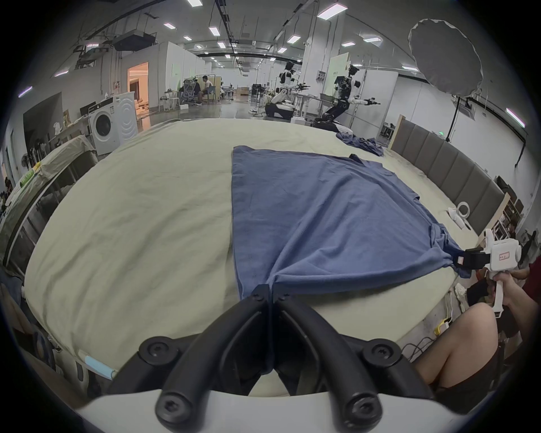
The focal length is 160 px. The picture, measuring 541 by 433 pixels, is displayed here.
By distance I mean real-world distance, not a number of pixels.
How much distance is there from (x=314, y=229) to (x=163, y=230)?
8.92 inches

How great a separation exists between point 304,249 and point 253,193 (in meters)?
0.143

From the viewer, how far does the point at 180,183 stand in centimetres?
29.3

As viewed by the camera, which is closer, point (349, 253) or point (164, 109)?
point (349, 253)

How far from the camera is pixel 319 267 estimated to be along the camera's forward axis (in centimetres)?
17.4

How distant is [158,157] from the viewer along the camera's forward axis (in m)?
0.379

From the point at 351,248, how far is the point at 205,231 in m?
0.211

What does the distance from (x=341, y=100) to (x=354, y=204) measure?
2887 mm

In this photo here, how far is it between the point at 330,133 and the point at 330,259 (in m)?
1.006

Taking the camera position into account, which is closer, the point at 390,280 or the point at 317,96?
the point at 390,280

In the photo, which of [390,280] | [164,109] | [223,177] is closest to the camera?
[390,280]

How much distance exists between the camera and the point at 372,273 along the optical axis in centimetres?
16.8

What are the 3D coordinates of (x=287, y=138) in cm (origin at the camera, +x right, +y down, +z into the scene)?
(7.2, -33.2, 62.0)

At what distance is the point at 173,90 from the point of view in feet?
13.469

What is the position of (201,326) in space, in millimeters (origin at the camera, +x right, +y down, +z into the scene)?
(-69, 108, 126)

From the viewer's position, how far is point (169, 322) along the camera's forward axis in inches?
4.71

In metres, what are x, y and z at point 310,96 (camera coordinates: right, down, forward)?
(0.942, -2.879, 3.027)

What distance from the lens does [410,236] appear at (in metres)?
0.236

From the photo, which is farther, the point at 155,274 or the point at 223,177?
the point at 223,177

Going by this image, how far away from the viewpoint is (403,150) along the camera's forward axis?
1.017 meters

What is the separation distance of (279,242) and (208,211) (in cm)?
12.3

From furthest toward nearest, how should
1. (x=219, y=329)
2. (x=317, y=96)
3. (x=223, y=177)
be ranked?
(x=317, y=96) → (x=223, y=177) → (x=219, y=329)

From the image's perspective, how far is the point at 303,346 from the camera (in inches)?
2.41
